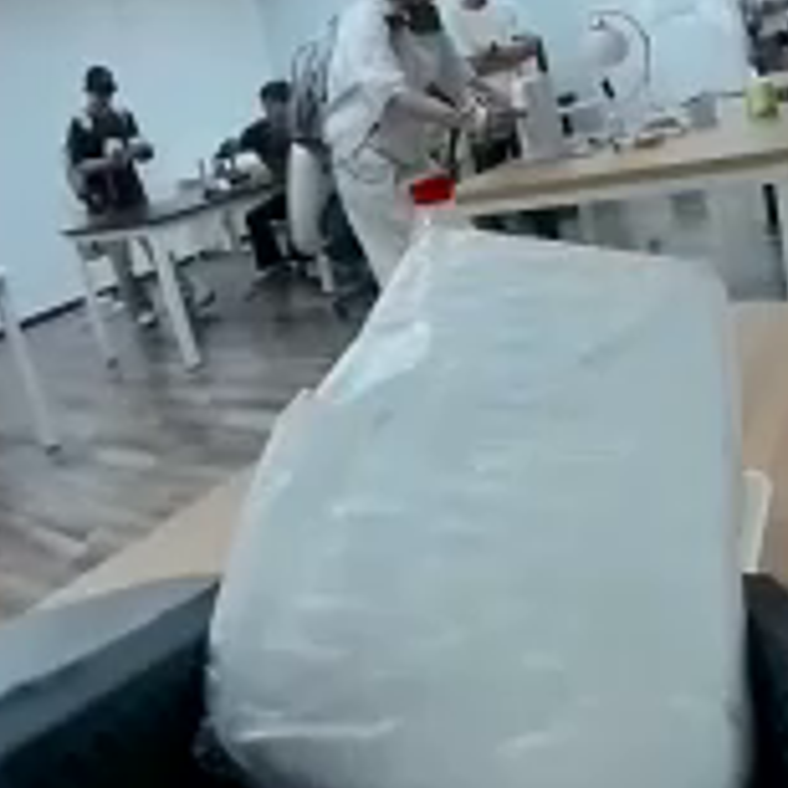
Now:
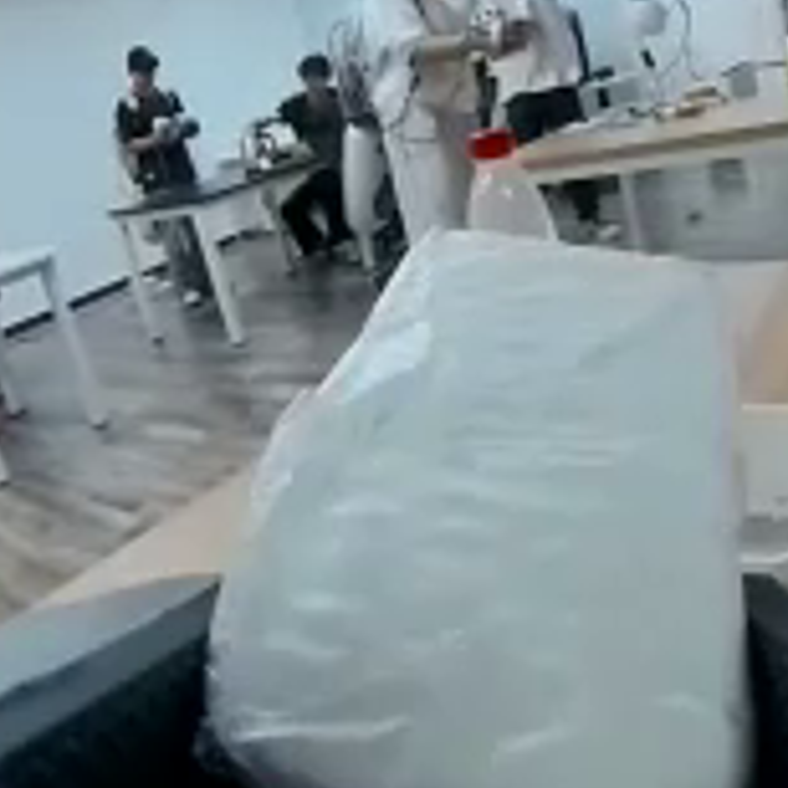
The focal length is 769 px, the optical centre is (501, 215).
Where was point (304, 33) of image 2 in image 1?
[267, 55]
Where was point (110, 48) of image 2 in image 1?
[67, 66]
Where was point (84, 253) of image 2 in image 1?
[36, 273]
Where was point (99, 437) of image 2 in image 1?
[50, 461]
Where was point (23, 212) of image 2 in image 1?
out of view
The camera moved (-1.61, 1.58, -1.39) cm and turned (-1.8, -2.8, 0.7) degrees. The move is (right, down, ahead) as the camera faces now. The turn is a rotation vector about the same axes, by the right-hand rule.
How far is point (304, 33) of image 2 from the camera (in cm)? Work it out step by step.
Same point in image 1: (267, 55)
Lens distortion: too large to triangulate
Estimated depth ≈ 610.5 cm
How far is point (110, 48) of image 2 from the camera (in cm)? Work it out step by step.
Same point in image 1: (67, 66)
Lens distortion: too large to triangulate
Estimated depth ≈ 523.0 cm
